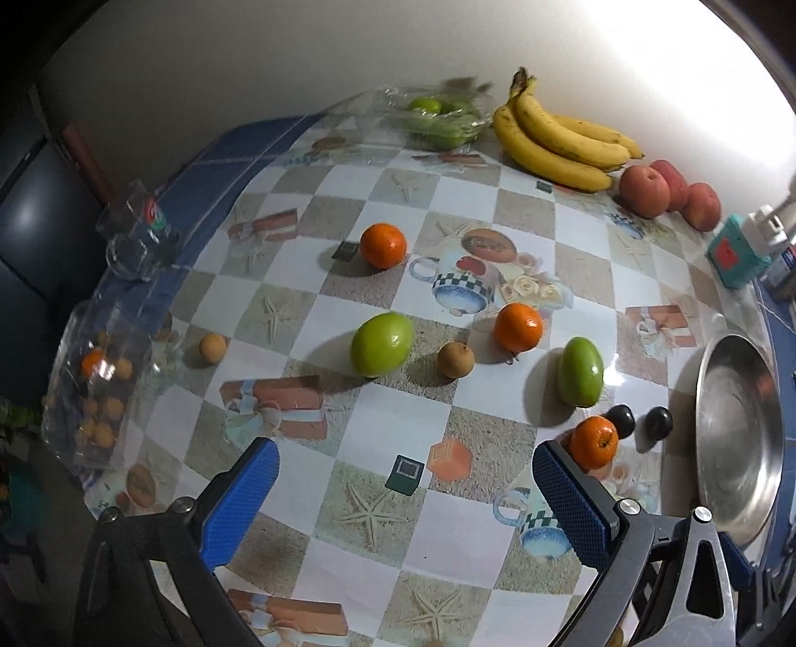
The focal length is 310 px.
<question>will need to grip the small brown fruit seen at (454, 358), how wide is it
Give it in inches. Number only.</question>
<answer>1.0</answer>
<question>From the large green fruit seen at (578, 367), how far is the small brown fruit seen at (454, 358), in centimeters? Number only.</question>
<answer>8.7</answer>
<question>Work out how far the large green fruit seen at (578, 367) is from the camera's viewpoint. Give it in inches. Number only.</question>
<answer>7.2</answer>
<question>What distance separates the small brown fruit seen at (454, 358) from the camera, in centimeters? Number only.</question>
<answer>20.2</answer>
